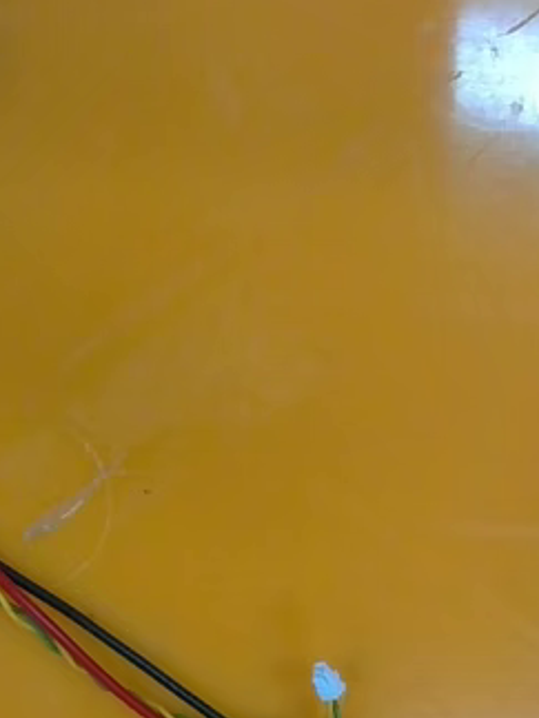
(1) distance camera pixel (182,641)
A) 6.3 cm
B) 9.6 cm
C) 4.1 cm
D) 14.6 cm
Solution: D
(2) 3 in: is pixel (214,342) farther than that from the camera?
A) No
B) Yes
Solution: B
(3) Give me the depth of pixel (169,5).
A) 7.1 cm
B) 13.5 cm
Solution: B
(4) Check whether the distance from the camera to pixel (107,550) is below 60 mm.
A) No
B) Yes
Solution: A
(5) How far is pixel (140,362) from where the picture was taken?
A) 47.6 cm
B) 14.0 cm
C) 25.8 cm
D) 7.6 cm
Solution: B
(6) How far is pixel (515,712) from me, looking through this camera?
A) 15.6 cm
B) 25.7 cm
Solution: A
